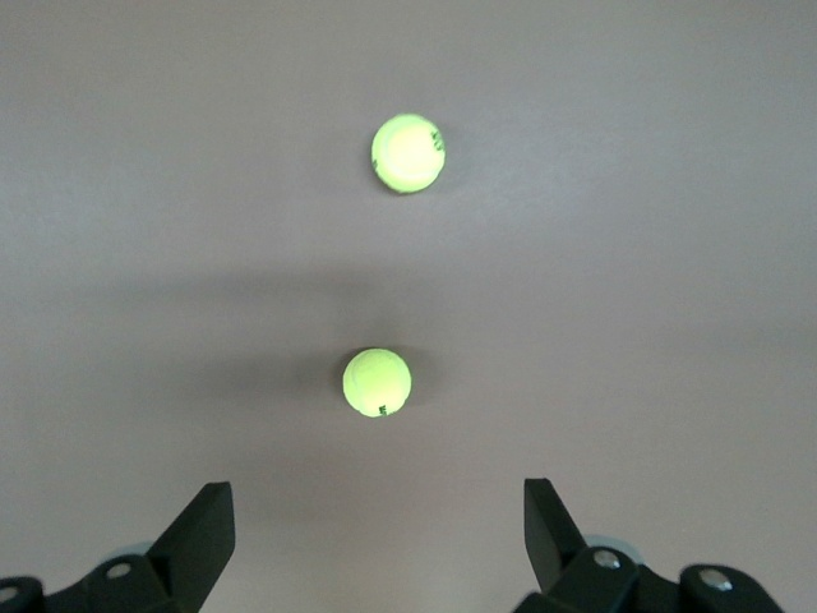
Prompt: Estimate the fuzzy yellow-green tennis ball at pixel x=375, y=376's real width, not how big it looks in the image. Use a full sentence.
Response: Side to side, the width of the fuzzy yellow-green tennis ball at pixel x=375, y=376 is about 6.5 cm.

